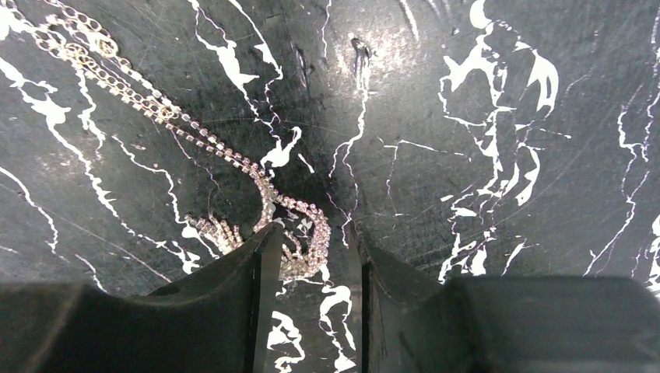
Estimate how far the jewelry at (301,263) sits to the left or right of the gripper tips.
0.3 in to the left.
